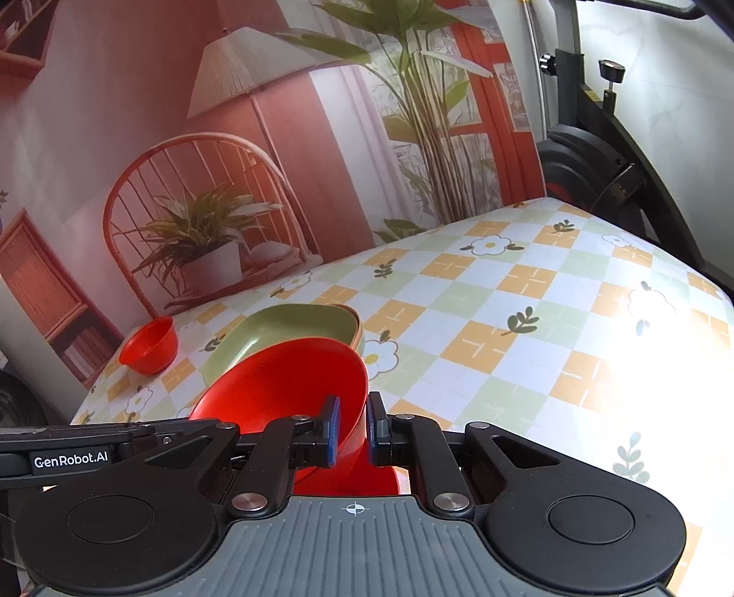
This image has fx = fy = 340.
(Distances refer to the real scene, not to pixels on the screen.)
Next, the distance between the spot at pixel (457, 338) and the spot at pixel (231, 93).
approx 548 millimetres

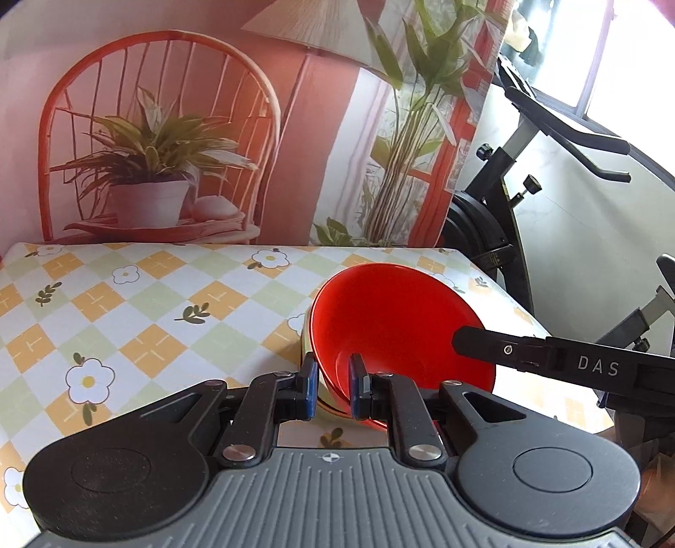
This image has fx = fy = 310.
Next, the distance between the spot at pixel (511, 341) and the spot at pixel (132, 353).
approx 343 millimetres

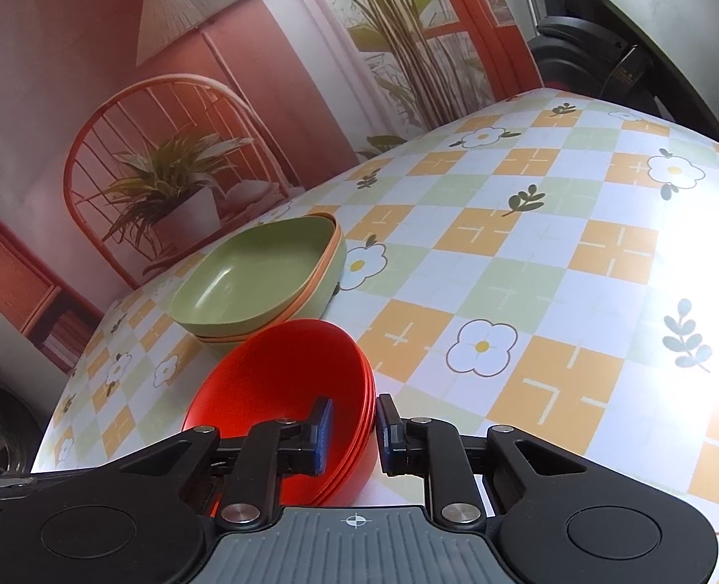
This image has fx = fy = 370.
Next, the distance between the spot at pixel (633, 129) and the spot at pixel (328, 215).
approx 343 millimetres

